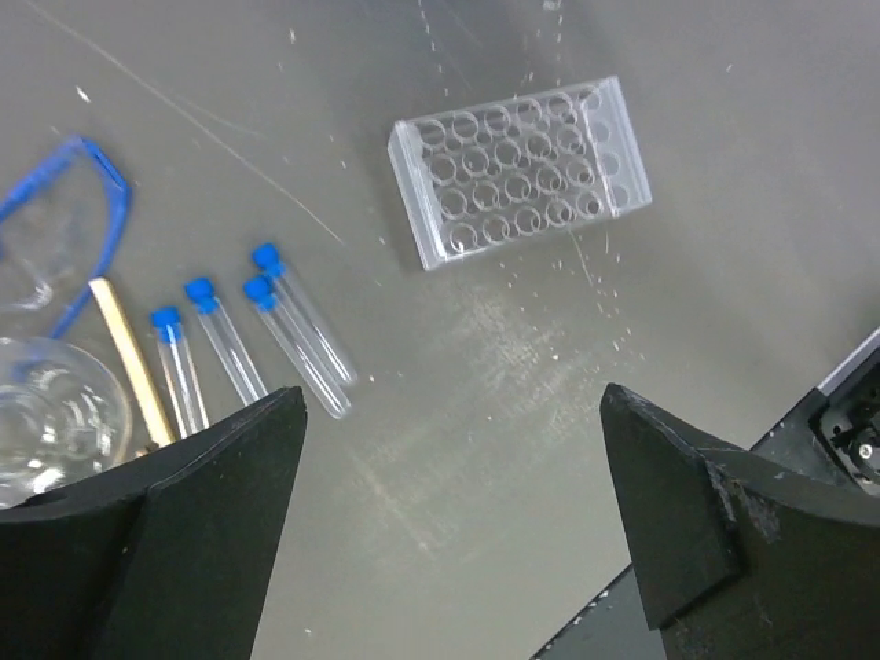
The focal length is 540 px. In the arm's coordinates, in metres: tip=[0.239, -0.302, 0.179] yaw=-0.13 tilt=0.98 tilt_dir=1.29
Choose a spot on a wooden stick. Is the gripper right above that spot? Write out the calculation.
Wooden stick: at (105, 296)
Going straight down, the gripper lands at: (389, 390)
Offset right in the picture ≈ -0.144 m
Offset up in the picture ≈ 0.047 m
Picture right, in the arm's axes = (cos(yaw), sin(yaw)) = (cos(-0.13), sin(-0.13)) = (0.992, -0.130)
Picture up, in the arm's axes = (-sin(yaw), cos(yaw)) = (0.130, 0.992)
Move = offset right · picture right + offset up · picture up = -0.144 · (0.992, -0.130) + 0.047 · (0.130, 0.992) = (-0.137, 0.065) m
New position = tip + move = (0.239, -0.302) + (-0.137, 0.065) = (0.102, -0.237) m
Distance to move = √((-0.137)² + 0.065²) = 0.152 m
Lined up (within 0.02 m)? 0.152 ≥ 0.02, so no
